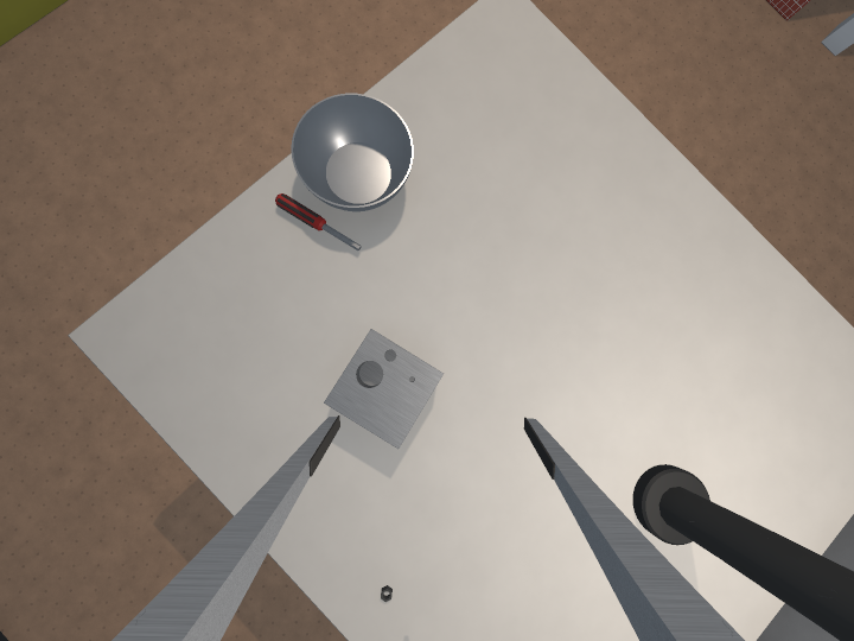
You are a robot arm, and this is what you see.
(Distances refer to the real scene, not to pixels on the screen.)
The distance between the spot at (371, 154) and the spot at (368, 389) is 0.31 m.
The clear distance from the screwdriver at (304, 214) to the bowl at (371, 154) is 0.02 m.
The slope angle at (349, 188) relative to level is 0 degrees.
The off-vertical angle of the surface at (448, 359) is 90 degrees.
